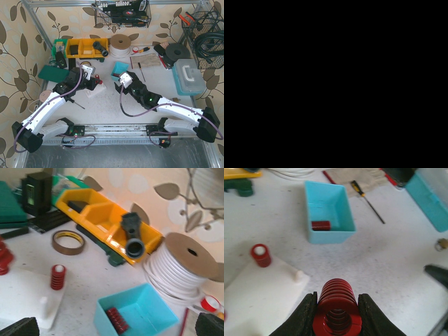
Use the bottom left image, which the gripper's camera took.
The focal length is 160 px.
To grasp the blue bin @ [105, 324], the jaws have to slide left.
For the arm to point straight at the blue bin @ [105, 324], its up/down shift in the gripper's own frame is 0.151 m down.
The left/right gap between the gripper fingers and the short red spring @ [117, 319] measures 0.005 m to the right.
